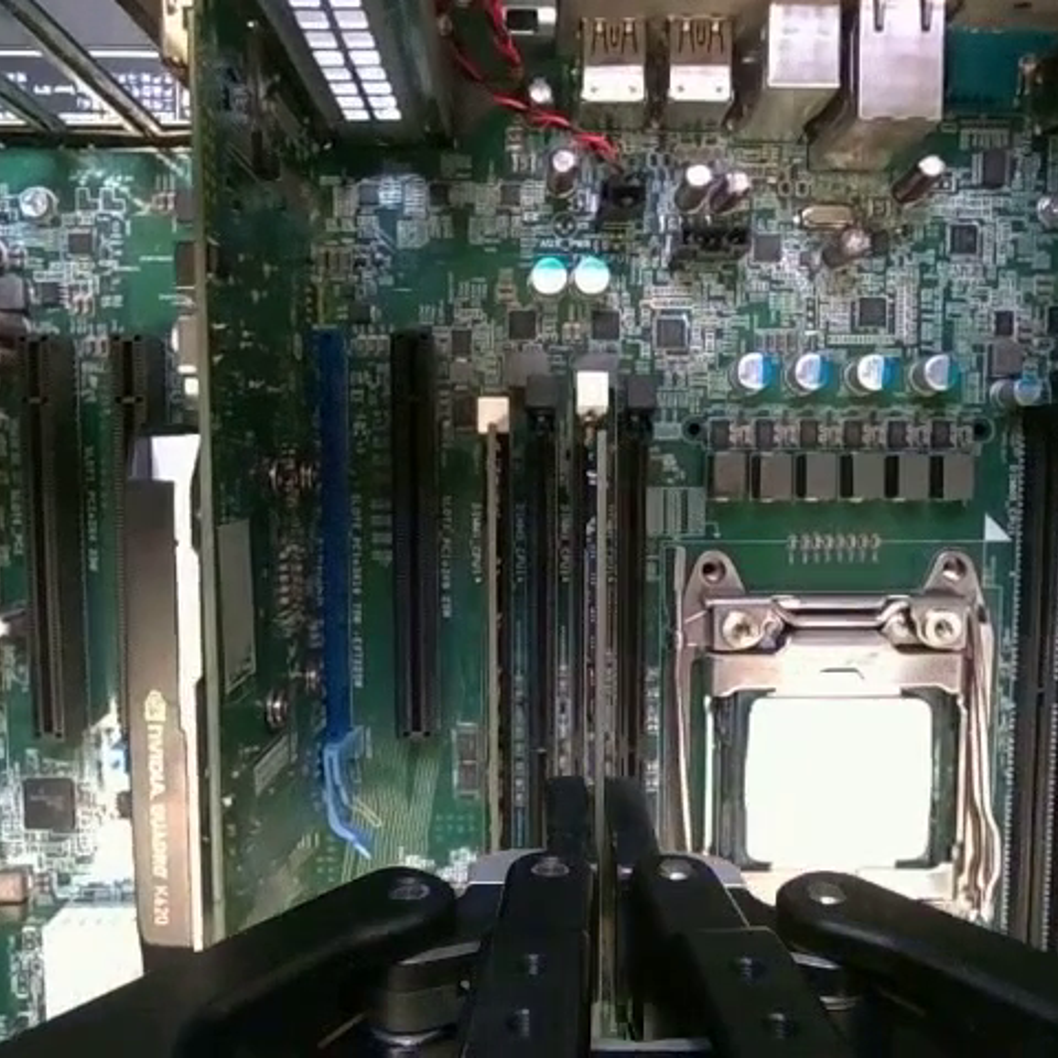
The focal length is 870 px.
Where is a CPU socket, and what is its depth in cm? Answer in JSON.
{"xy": [836, 761], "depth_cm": 19.6}
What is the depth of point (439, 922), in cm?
9.7
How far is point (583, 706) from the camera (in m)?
0.198
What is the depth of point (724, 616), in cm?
19.5
